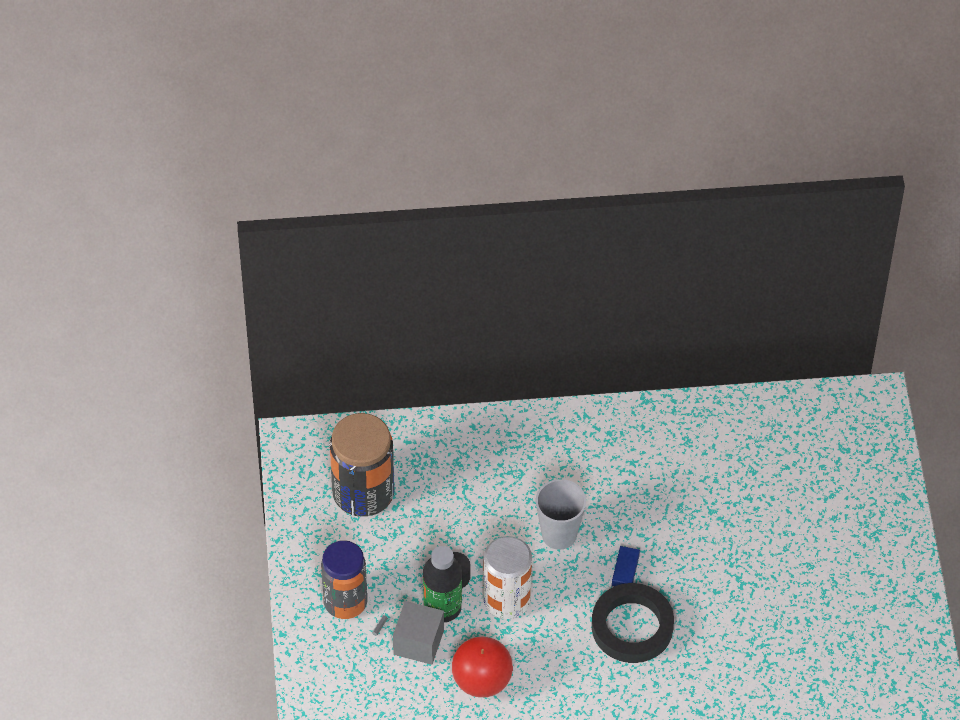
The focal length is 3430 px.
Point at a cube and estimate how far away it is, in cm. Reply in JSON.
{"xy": [418, 632], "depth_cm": 468.2}
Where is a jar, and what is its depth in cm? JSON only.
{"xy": [344, 579], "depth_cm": 466.4}
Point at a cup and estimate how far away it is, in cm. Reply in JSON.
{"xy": [560, 512], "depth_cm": 483.0}
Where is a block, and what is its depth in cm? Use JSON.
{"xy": [625, 566], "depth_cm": 478.6}
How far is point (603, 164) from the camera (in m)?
5.973
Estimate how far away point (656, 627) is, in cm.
475.2
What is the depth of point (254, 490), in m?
5.598
